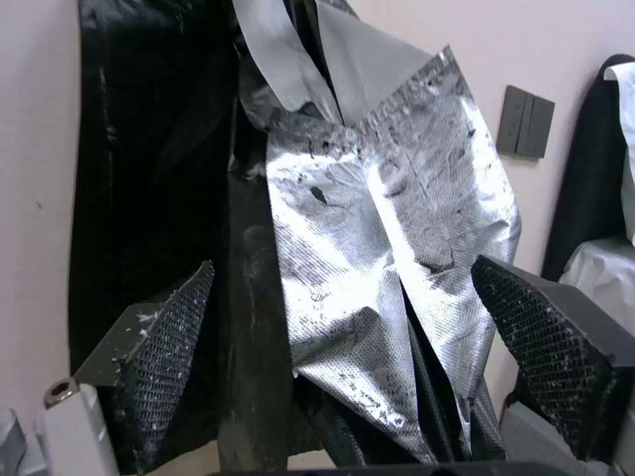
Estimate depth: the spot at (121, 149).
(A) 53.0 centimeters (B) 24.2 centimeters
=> (B) 24.2 centimeters
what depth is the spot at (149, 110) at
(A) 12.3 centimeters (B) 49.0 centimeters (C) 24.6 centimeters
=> (C) 24.6 centimeters
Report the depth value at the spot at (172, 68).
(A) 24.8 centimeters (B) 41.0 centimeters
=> (A) 24.8 centimeters
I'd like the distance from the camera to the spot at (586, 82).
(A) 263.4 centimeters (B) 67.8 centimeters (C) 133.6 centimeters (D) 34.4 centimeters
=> (B) 67.8 centimeters
